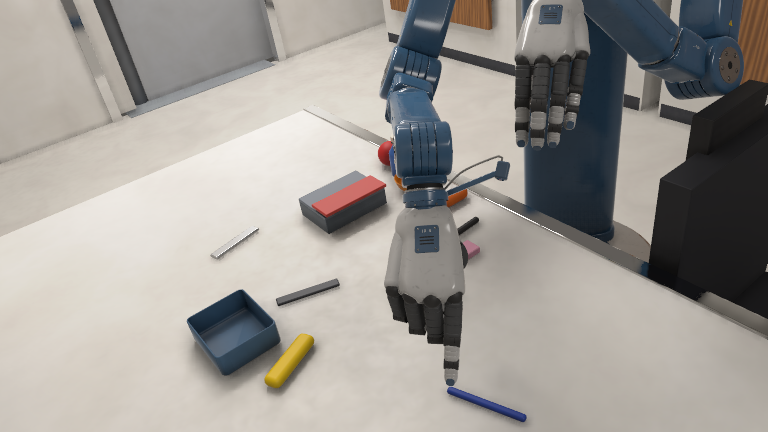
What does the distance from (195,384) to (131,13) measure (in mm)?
3901

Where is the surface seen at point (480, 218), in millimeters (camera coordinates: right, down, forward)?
(215, 6, 1328)

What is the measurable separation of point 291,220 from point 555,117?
0.734 m

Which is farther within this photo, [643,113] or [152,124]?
[152,124]

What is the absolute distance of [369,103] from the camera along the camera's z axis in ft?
12.831

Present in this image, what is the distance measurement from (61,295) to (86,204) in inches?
16.05

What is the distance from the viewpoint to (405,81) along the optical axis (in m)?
1.135

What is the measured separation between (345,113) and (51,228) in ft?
8.051

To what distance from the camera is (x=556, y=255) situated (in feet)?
3.897

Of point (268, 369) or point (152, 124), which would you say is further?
point (152, 124)

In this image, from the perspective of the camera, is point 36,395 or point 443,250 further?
point 36,395

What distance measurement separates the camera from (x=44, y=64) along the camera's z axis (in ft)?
12.740

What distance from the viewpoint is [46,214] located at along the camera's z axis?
3.277 meters

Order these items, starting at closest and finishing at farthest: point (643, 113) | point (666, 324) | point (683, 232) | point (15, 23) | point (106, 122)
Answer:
point (666, 324), point (683, 232), point (643, 113), point (15, 23), point (106, 122)

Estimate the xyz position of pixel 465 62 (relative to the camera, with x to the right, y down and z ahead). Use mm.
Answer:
(583, -1098, 4267)

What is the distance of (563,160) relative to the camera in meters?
1.792

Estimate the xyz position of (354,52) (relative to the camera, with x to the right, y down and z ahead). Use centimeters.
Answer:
(-23.7, -131.6, 480.2)

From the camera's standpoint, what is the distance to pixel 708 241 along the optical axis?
1154mm

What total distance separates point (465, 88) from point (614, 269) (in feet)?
9.569

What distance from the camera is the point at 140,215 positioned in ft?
5.094

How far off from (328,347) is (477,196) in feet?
1.777

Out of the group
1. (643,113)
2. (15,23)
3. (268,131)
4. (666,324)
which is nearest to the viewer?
(666,324)

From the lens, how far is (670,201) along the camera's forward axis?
1063mm
